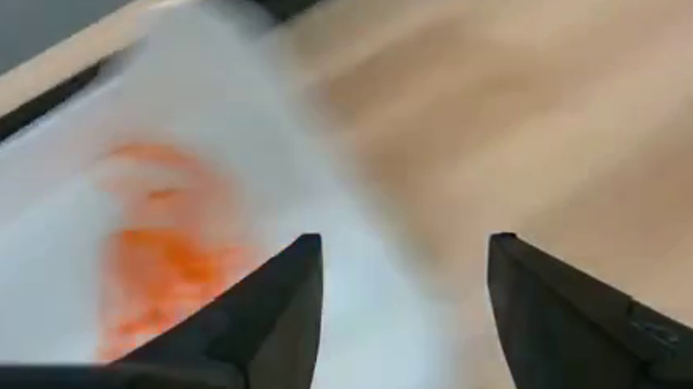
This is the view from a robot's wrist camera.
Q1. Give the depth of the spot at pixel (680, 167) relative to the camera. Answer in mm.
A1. The camera is 229 mm from the spot at pixel (680, 167).

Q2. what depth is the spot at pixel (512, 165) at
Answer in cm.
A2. The depth is 22.7 cm.

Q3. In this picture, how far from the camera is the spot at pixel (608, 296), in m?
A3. 0.076 m, roughly.

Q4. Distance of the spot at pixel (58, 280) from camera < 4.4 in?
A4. No

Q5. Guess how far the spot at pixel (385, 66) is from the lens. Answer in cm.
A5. Depth: 22.5 cm.

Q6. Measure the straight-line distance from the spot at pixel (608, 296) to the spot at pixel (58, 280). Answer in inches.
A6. About 8.3 in apart.

